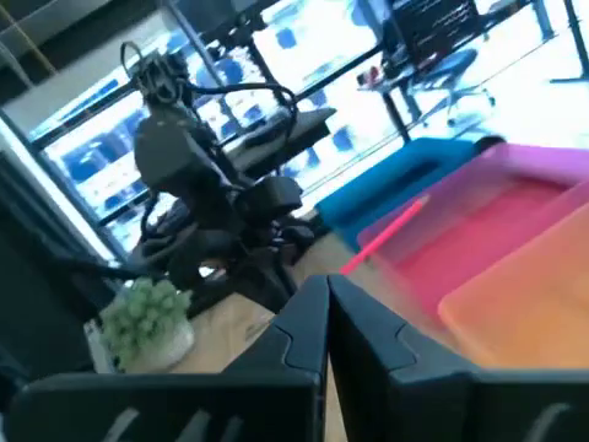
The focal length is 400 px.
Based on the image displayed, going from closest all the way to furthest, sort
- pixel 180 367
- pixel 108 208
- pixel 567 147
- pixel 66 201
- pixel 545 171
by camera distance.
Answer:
1. pixel 567 147
2. pixel 545 171
3. pixel 180 367
4. pixel 66 201
5. pixel 108 208

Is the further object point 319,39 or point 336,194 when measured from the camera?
point 319,39

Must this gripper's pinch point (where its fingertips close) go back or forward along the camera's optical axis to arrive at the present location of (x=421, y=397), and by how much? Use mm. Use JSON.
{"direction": "back", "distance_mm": 62}

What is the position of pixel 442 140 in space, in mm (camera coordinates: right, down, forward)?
(265, -144, 713)

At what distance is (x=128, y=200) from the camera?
378.4 cm

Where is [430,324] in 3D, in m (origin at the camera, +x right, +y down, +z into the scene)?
(0.150, 0.115, 0.439)

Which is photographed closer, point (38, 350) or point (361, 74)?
point (38, 350)

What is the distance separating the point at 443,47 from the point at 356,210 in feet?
8.514

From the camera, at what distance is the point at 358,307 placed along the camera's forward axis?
8.2 centimetres

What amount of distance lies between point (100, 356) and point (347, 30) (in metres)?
3.016

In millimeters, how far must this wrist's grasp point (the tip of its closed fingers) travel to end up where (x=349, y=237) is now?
590

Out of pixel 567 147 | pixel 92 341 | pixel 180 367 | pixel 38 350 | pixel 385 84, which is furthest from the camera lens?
pixel 385 84

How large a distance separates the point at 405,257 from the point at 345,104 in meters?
2.868

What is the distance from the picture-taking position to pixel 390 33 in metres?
2.903

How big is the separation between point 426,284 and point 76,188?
3802 mm

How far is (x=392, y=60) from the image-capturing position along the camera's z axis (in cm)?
298.0

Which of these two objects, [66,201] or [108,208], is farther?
[108,208]

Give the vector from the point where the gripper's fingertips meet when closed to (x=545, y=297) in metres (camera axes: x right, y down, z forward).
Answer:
(0.229, 0.054, 0.268)

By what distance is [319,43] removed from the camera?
3.152 meters

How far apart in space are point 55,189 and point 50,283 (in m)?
3.249

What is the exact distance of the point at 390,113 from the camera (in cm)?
313.6

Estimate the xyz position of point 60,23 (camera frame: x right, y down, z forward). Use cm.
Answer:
(-190.1, -160.2, 319.9)

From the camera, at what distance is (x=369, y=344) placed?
66 mm

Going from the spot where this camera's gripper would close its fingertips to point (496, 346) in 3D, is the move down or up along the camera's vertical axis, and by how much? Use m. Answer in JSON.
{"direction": "down", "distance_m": 0.098}

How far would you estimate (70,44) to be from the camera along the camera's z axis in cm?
338.7

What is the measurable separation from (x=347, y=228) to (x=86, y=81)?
11.802ft

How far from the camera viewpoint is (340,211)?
774 mm
